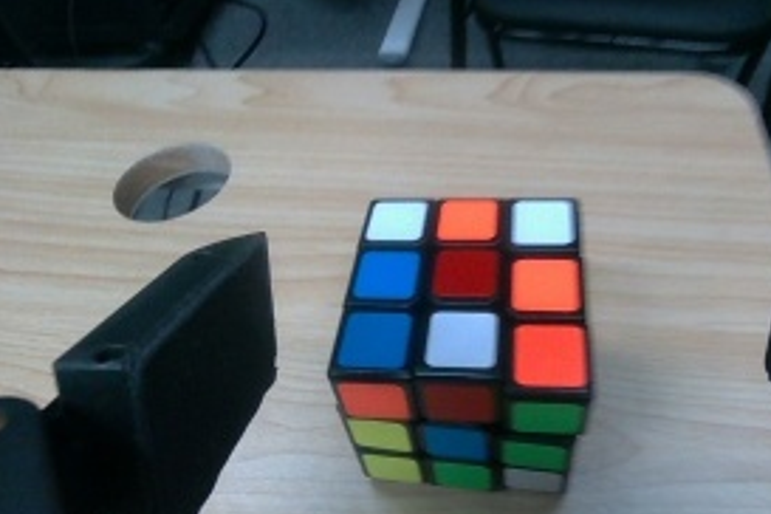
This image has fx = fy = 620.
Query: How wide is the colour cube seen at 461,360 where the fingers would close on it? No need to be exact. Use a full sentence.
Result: To grasp the colour cube seen at 461,360, the gripper must open about 2 inches.
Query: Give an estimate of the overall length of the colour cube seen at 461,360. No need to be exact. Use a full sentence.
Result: The real-world length of the colour cube seen at 461,360 comes to approximately 3 inches.
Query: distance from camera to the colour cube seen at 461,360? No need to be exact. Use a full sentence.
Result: The camera depth at the colour cube seen at 461,360 is 5 inches.
